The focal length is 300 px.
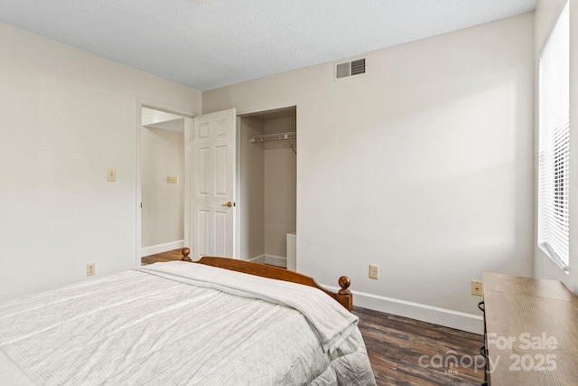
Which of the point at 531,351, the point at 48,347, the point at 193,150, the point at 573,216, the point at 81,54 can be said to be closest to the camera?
the point at 531,351

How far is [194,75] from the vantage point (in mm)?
3482

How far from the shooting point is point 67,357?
97 cm

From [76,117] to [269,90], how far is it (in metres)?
1.94

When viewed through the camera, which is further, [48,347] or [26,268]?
[26,268]

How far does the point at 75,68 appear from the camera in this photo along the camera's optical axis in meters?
2.84

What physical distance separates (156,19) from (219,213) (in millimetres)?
2133

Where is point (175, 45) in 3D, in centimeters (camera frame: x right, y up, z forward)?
(-102, 132, 274)

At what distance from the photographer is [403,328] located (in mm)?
2494

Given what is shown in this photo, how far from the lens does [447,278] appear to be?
2533mm

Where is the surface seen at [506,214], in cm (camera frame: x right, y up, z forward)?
(164, -16, 230)

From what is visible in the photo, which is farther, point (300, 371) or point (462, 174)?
point (462, 174)

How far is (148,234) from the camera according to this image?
5.08 meters

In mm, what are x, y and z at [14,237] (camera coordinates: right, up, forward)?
(-2220, -358, 2467)

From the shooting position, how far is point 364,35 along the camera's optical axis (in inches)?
101

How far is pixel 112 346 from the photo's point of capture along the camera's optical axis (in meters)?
1.04

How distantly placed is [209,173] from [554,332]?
351 centimetres

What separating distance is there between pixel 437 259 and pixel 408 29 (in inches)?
75.0

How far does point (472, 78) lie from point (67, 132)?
352 centimetres

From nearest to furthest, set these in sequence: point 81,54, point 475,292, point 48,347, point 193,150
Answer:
point 48,347 < point 475,292 < point 81,54 < point 193,150

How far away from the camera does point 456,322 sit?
2475 millimetres

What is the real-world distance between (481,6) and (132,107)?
3283mm

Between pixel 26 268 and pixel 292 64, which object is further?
pixel 292 64
